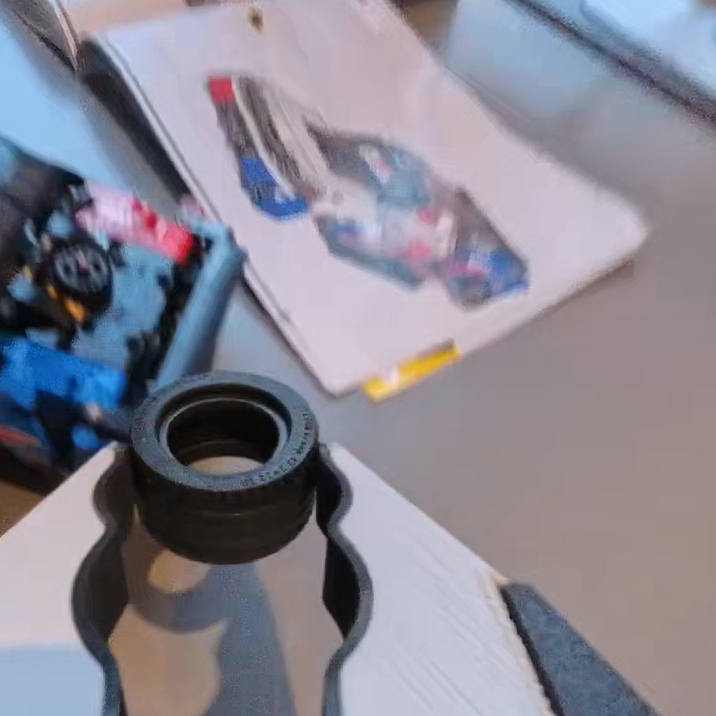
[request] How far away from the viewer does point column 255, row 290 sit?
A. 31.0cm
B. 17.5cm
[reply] A. 31.0cm
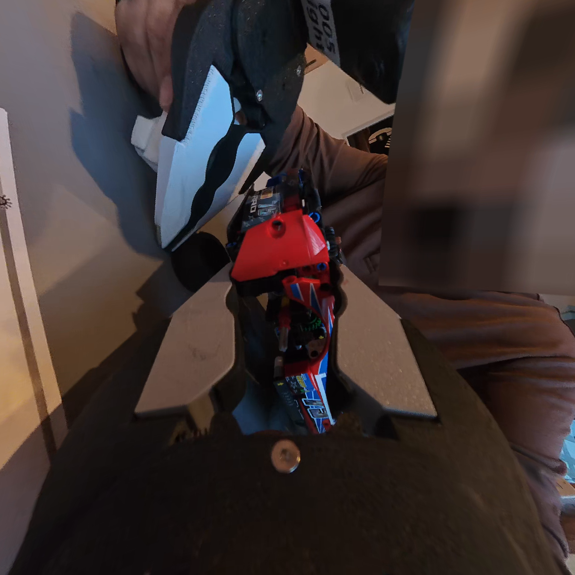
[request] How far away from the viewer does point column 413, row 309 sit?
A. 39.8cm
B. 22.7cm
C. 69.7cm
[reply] A. 39.8cm
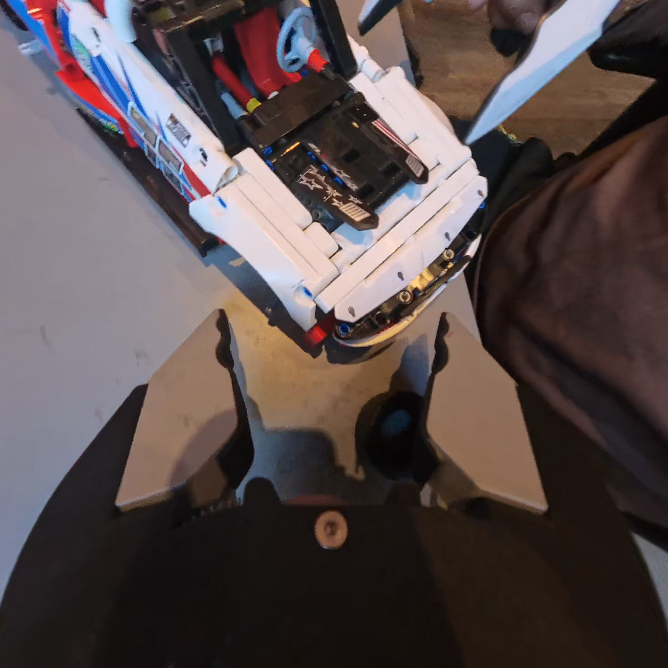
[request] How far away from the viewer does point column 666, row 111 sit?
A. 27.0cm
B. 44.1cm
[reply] A. 27.0cm
